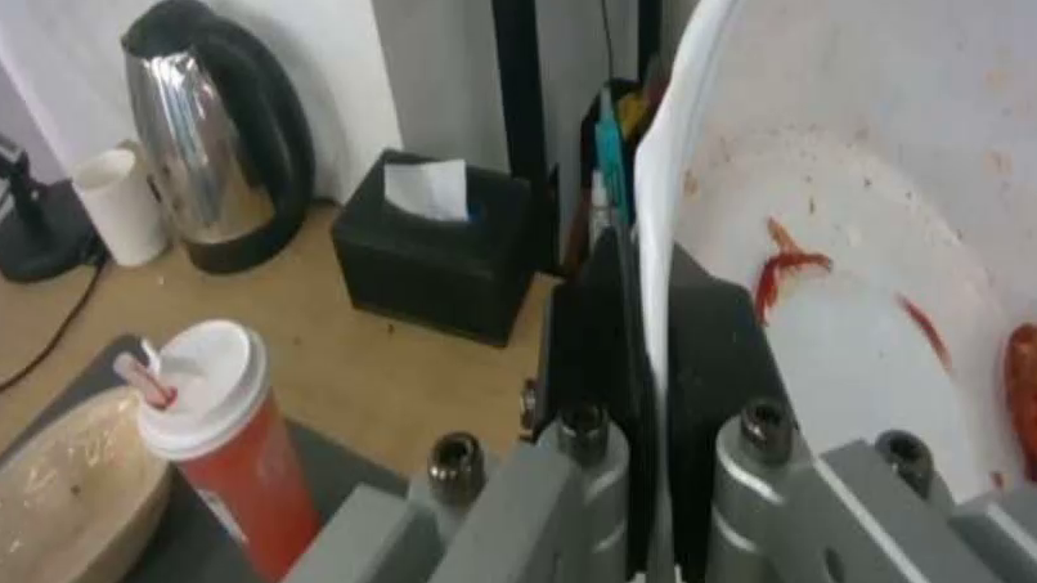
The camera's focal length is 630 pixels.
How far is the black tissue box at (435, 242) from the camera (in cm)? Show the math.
Real size: about 22.2 cm
Opposite edges: (339, 217), (533, 268)
Size in the image = sqrt((533 - 339)^2 + (268 - 217)^2) = 201 px
Distance from the camera = focal length * real size / size in the image = 630 * 22.2 / 201 = 69.6 cm
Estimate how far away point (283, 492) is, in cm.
50.8
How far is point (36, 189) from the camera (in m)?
0.822
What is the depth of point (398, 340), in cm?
72.4
